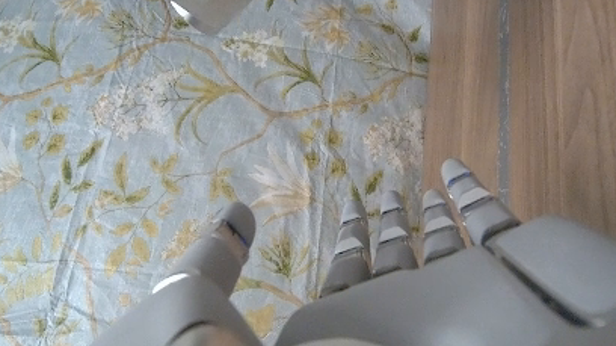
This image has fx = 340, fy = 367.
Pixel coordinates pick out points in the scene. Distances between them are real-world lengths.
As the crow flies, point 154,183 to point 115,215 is six centimetres.
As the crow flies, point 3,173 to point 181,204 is twenty-eight centimetres.
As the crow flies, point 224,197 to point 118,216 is fourteen centimetres.
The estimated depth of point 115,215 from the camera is fifty centimetres.
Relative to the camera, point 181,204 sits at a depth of fifty-one centimetres.
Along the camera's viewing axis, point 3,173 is fifty-five centimetres out.
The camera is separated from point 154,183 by fifty-two centimetres.
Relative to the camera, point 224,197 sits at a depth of fifty-one centimetres.
